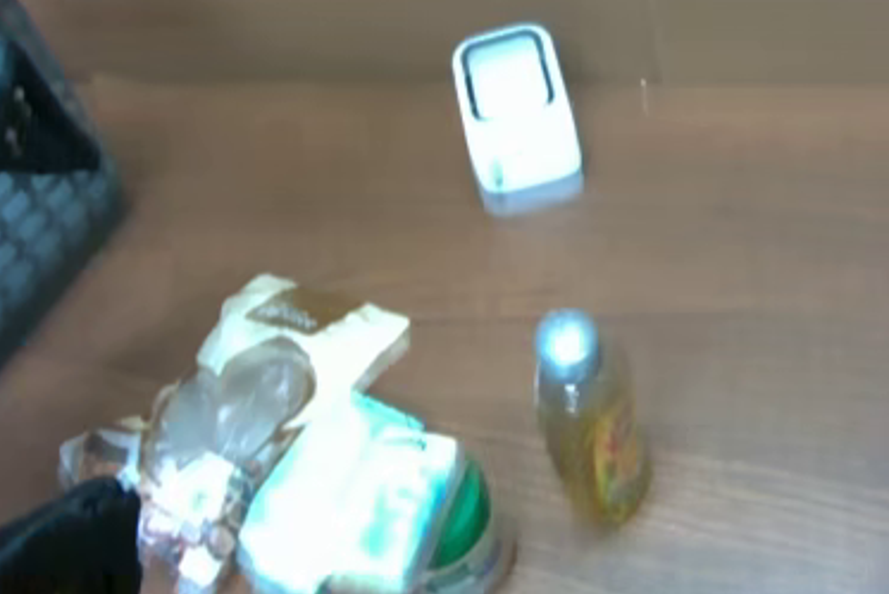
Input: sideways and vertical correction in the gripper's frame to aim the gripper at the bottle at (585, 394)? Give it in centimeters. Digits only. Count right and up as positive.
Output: [1.4, -15.5]
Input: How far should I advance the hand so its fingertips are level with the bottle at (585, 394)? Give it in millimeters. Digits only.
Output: 239
